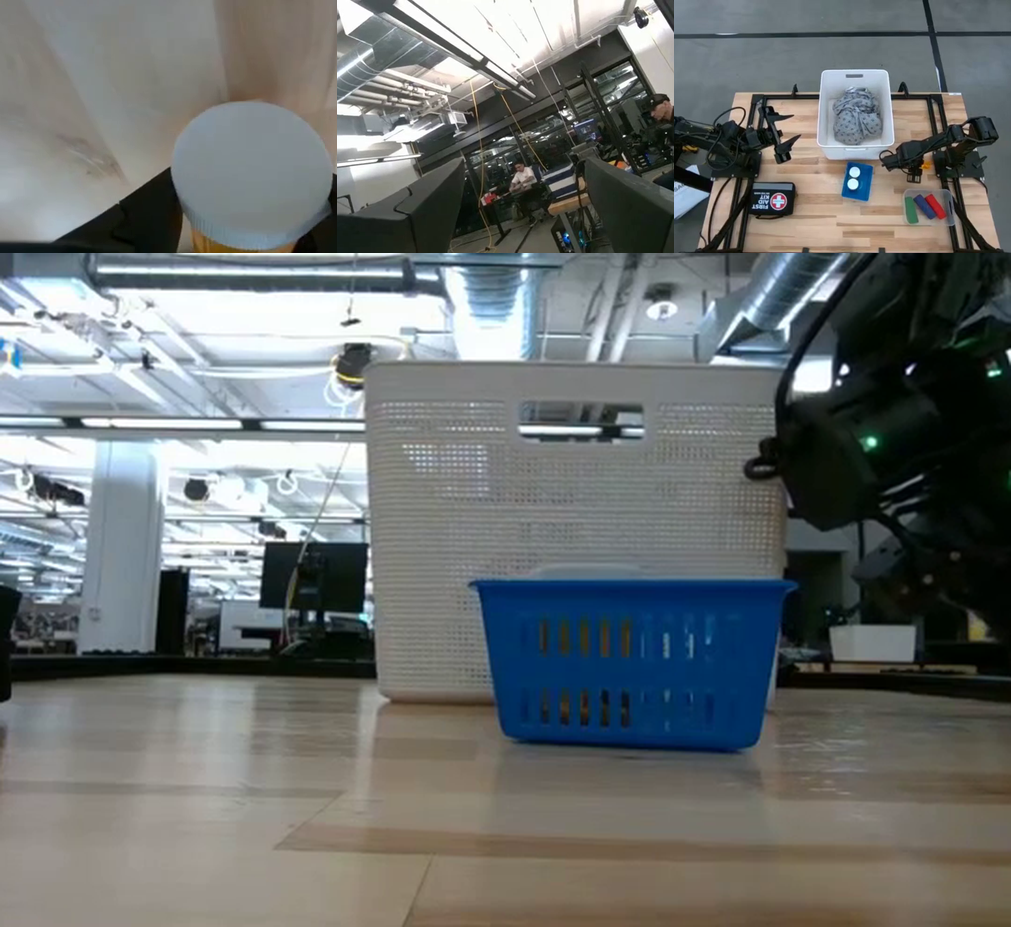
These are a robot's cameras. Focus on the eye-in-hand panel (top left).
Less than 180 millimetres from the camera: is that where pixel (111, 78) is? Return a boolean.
True
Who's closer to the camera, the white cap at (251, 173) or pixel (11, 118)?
white cap at (251, 173)
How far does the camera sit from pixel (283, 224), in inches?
2.9
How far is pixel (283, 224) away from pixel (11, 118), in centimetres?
8.3
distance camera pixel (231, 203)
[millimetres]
79
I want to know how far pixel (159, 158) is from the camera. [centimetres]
12.1
